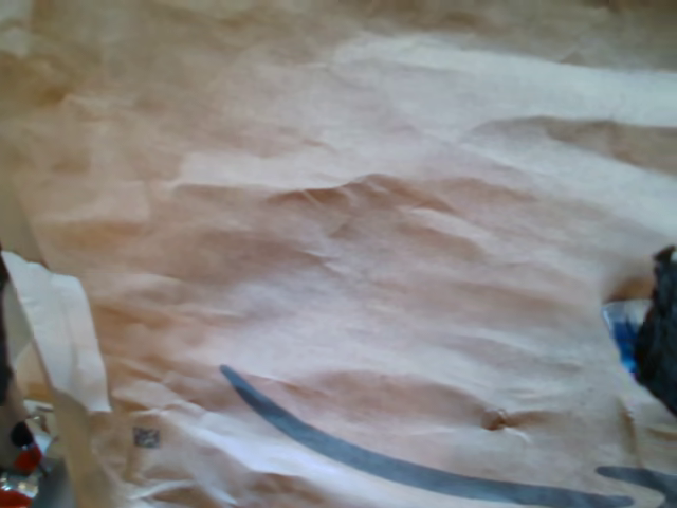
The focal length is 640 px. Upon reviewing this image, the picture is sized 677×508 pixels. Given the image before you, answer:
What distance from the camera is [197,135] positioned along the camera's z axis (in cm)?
26.0

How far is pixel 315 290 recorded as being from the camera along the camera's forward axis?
31.8cm

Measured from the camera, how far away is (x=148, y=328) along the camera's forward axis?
369 mm

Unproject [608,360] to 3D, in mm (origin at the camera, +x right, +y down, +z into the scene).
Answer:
(128, 48, 304)

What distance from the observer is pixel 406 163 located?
0.26 metres

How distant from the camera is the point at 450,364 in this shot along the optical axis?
331 mm

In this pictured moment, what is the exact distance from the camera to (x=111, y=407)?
0.42m

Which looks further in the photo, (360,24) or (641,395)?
(641,395)

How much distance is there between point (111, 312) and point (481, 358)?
206mm

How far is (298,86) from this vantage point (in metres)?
0.24

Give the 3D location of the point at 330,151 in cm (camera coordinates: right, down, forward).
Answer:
(-0.2, -4.2, 25.6)

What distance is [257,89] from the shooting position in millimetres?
243

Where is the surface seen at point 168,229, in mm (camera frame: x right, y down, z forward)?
(-81, -14, 312)

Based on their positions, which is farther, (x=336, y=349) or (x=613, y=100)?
(x=336, y=349)

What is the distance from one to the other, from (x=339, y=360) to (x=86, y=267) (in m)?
0.14

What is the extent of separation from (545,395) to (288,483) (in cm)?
19.2

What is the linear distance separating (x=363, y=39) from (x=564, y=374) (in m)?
0.19

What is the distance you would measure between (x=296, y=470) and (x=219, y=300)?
0.487 ft

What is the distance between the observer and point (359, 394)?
36.1cm

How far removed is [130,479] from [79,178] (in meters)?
0.26

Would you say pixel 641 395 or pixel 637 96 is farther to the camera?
pixel 641 395
